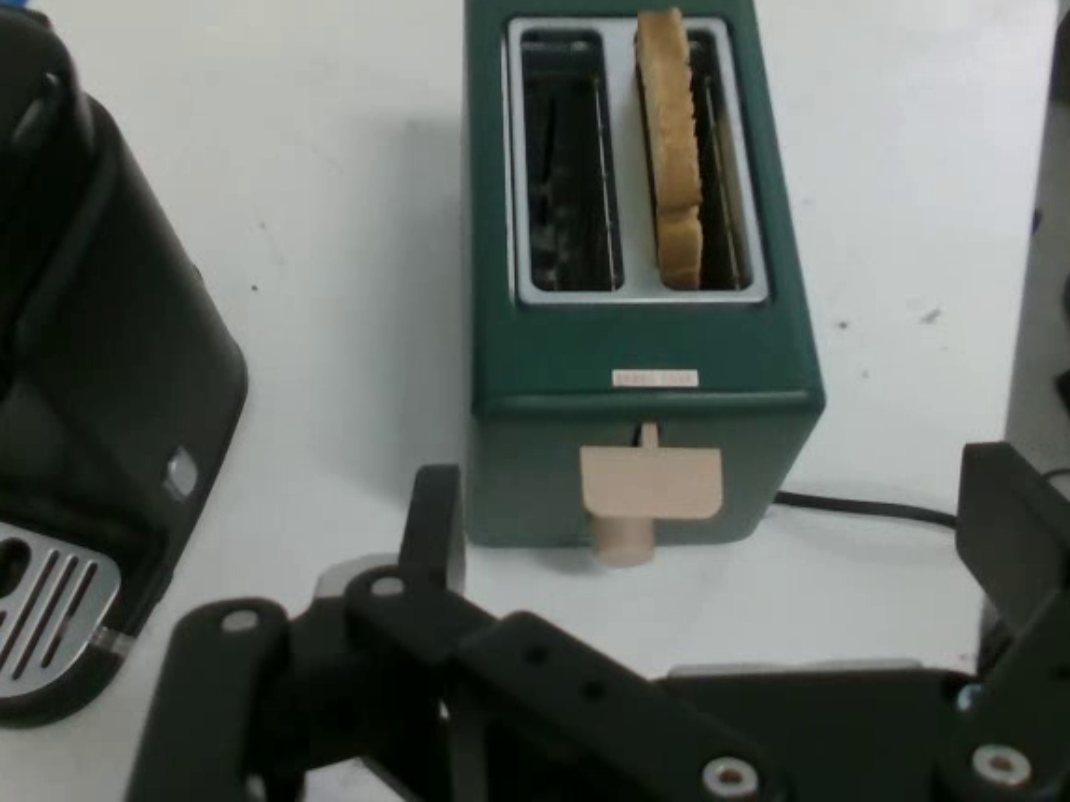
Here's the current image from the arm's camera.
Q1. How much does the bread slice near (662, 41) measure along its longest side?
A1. Around 10.1 cm

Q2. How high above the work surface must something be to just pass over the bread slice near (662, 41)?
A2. Around 20.8 cm

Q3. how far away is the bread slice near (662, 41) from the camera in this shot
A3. Around 40.3 cm

